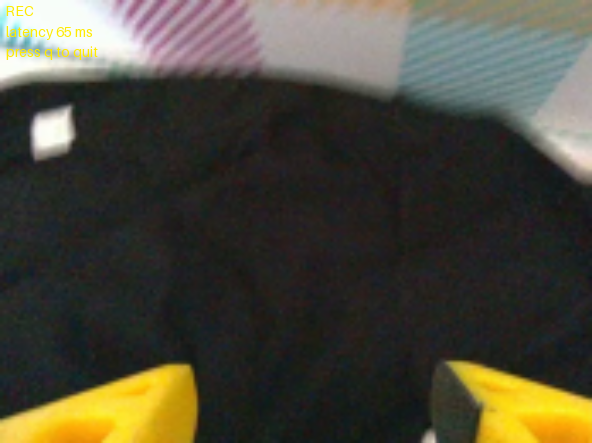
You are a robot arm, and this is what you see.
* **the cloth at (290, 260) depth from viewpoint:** 28.0cm
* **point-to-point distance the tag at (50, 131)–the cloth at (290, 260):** 19.6cm
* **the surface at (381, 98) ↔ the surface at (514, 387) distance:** 25.1cm
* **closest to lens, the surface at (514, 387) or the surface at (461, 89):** the surface at (514, 387)
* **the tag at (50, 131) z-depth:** 32.4cm
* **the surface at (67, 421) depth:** 7.2cm
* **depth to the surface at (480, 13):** 21.1cm
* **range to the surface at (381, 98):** 30.1cm
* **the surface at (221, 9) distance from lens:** 25.3cm
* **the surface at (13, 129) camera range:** 32.7cm
